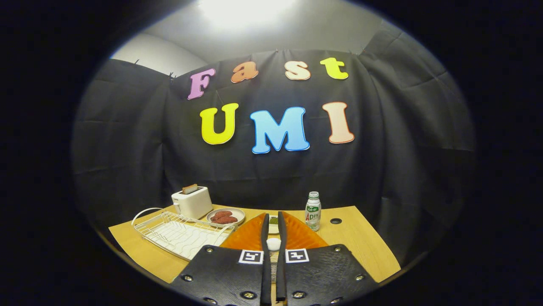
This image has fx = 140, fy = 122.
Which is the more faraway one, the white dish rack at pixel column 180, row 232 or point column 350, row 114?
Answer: point column 350, row 114
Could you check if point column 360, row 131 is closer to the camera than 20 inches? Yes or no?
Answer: no
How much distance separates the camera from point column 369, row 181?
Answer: 29.1 inches
